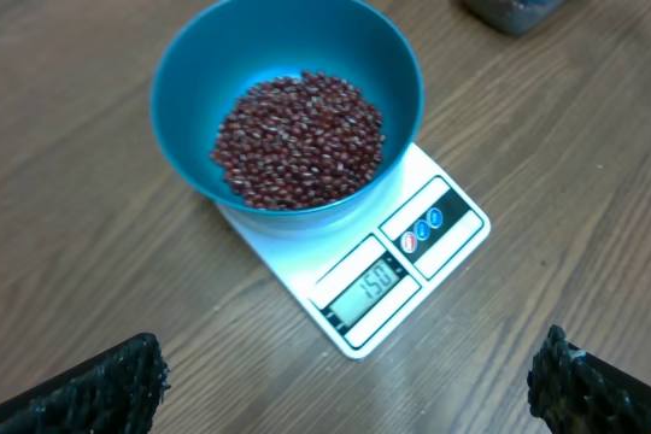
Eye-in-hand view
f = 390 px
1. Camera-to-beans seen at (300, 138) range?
27.8 cm.
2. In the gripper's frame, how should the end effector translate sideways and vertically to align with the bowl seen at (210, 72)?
10.5 cm to the left, then 4.3 cm up.
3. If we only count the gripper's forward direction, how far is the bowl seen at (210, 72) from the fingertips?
22.7 cm.
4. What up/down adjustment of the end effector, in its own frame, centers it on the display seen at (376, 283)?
9.9 cm down.
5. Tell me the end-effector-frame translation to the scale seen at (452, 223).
7.6 cm to the right, then 6.6 cm down, then 20.3 cm forward.
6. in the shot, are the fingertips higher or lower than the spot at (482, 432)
Higher.
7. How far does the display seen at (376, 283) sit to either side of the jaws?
1.6 cm to the right.
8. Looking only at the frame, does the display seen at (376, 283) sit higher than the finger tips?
Yes.
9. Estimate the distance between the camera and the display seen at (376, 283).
29.0 cm.
